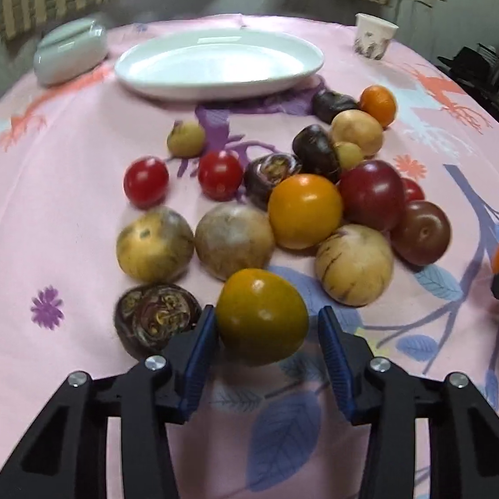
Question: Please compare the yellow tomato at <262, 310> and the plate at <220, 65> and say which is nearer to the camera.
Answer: the yellow tomato

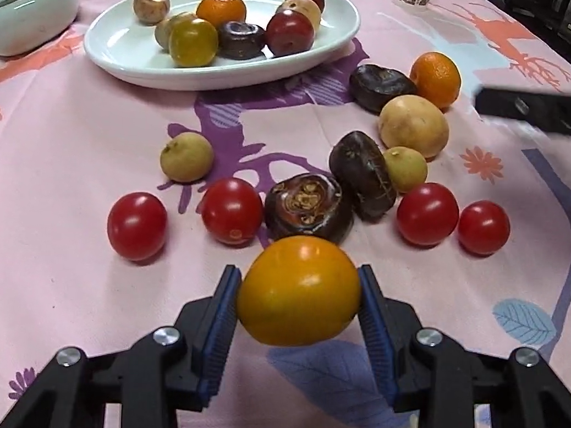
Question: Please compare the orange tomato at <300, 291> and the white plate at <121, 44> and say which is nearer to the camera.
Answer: the orange tomato

